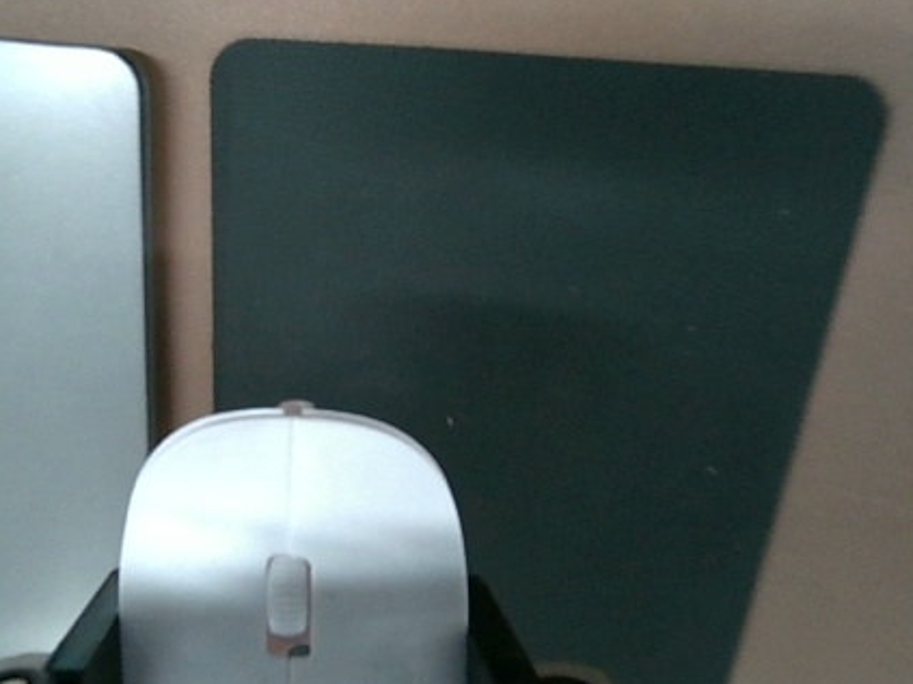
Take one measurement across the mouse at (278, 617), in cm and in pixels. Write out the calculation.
Physical size ≈ 5.3 cm
Edge pixels: (121, 617), (467, 617)
Apparent size = 467 - 121 = 346 px
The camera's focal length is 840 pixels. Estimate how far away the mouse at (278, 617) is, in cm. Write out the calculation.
Depth = focal length · physical size / apparent size = 840 · 5.3 / 346 = 12.9 cm
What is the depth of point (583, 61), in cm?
19.9
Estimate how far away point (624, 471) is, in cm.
23.5
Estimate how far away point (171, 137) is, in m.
0.220
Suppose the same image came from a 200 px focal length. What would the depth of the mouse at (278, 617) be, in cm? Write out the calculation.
Depth = focal length · physical size / apparent size = 200 · 5.3 / 346 = 3.1 cm
